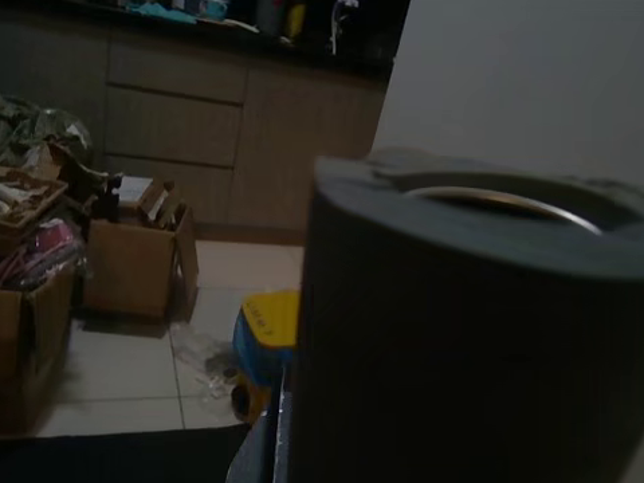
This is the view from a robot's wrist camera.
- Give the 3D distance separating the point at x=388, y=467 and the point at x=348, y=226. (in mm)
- 30 mm
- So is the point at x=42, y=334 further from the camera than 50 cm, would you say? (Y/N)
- Y
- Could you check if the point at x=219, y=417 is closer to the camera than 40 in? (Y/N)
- N
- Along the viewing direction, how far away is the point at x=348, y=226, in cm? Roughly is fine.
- 6 cm
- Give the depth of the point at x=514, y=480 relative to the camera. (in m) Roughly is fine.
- 0.06 m
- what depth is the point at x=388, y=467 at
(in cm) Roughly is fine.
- 7 cm
